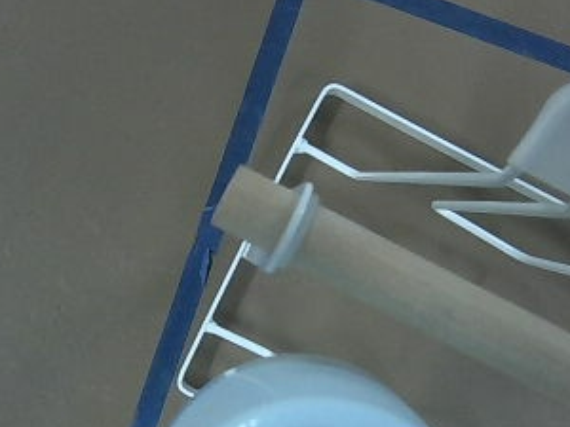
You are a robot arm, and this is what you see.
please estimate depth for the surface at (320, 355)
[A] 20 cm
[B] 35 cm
B
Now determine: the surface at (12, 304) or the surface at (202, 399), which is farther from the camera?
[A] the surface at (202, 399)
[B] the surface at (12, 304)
B
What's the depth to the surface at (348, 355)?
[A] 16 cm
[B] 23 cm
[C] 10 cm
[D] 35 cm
D
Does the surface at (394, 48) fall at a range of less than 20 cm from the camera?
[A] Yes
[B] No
B
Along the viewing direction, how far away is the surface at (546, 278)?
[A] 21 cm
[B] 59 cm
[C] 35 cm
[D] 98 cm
C
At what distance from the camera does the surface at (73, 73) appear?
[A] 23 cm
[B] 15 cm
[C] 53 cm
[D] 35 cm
D
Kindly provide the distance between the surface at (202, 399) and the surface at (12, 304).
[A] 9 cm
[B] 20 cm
B
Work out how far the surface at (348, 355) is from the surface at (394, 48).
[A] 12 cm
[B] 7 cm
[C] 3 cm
A
